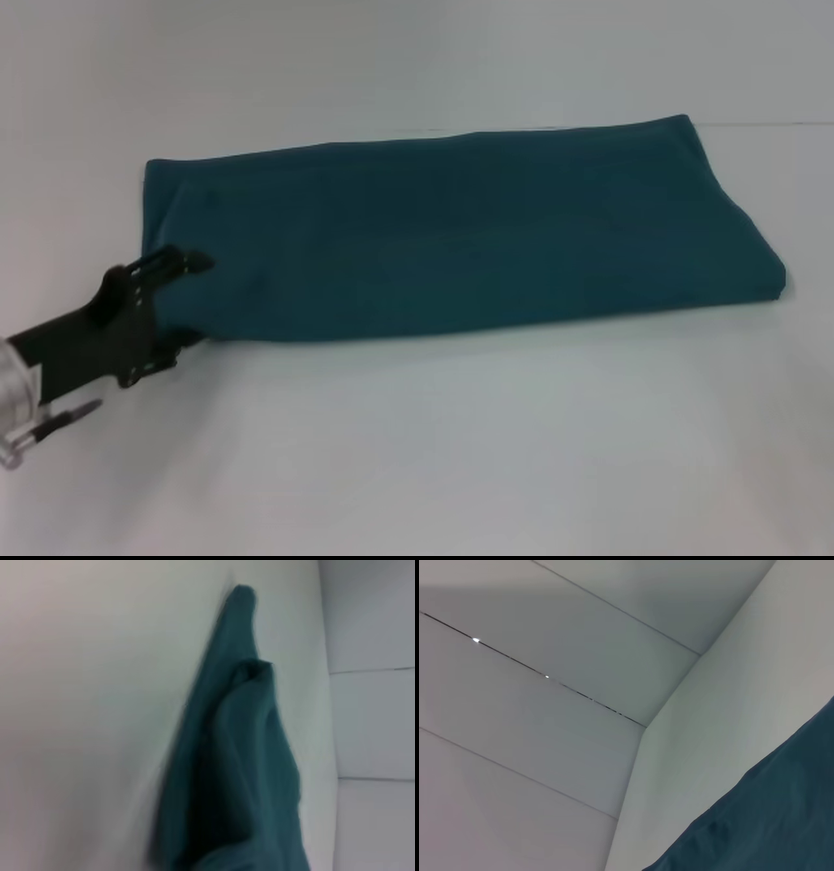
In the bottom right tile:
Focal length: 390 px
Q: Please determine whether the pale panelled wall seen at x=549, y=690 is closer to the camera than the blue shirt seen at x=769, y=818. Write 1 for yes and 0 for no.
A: 0
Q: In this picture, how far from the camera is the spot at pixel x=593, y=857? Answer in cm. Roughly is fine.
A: 109 cm
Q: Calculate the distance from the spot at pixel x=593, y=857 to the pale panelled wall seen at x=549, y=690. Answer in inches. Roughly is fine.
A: 24 in
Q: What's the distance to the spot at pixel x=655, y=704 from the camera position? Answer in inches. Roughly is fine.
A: 55 in
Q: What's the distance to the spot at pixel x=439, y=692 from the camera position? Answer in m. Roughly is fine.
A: 1.24 m
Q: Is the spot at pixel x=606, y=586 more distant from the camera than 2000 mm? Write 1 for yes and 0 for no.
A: 0
